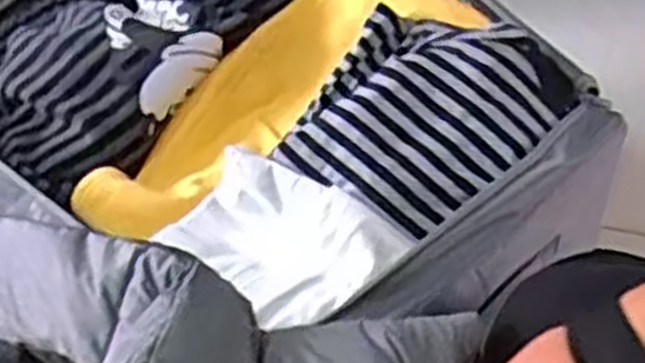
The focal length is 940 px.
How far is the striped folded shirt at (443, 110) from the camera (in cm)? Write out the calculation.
Edges: (514, 25), (380, 213)
Real span ≈ 19.5 cm
Span in the image = √((514 − 380)² + (213 − 25)²) = 231 px
Distance from the camera = focal length × real span ÷ span in the image = 940 × 19.5 ÷ 231 = 79.4 cm
